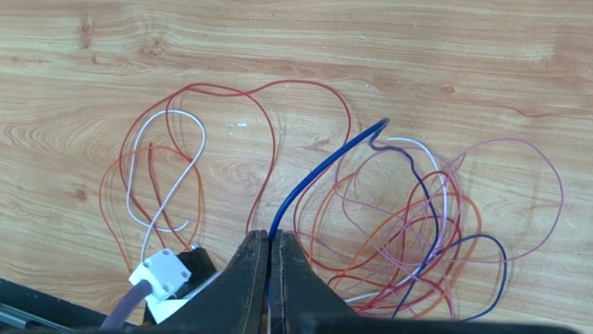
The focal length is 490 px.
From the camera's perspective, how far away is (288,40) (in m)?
0.429

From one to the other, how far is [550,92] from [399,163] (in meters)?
0.118

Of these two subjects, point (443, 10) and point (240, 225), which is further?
point (240, 225)

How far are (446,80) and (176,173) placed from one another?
25.4 cm

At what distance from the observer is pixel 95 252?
1.604 feet

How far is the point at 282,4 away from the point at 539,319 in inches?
12.83

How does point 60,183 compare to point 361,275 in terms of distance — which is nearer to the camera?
point 361,275

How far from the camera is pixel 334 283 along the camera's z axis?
16.02 inches

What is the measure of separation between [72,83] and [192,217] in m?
0.203

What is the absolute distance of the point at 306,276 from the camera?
4.06 inches

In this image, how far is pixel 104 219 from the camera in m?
0.486

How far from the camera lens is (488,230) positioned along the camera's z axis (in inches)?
14.62

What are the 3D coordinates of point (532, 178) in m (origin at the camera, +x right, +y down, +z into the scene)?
(0.172, 0.009, 0.364)

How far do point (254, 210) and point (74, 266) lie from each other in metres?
0.218

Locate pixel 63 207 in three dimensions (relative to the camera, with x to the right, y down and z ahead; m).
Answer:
(-0.251, 0.044, 0.504)

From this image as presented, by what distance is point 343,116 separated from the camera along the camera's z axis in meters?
0.411

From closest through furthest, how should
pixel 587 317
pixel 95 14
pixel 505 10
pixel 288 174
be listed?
pixel 587 317 → pixel 505 10 → pixel 288 174 → pixel 95 14

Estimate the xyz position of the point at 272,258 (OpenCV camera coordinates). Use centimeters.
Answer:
(-0.6, 2.2, 11.7)

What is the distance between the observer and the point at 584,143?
1.162ft

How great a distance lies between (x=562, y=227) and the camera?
35.6 cm

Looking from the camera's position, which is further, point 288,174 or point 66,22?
point 66,22

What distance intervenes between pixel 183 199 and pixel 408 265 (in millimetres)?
213

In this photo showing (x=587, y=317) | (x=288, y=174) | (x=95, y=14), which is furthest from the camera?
(x=95, y=14)
